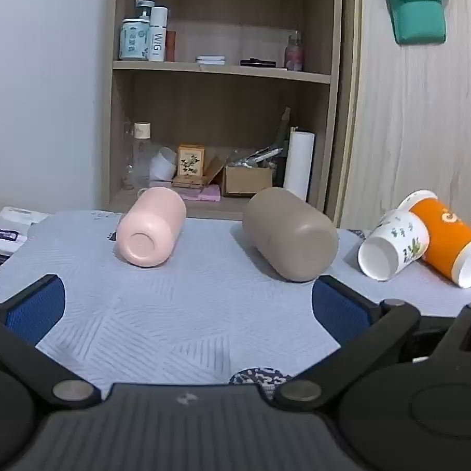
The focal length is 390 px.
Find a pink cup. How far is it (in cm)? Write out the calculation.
Location: (149, 229)
Edges: (125, 215), (177, 237)
Size in the image = sqrt((177 - 125)**2 + (237 - 215)**2) = 56 px
Actual size ~ 5.8 cm
Depth = focal length * actual size / size in the image = 390 * 5.8 / 56 = 40.4 cm
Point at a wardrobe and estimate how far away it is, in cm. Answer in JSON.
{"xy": [440, 116], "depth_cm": 68.4}
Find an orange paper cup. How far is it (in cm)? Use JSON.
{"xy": [457, 252], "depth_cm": 35.4}
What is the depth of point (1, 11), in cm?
104.8
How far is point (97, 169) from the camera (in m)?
1.17
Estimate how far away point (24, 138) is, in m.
1.16
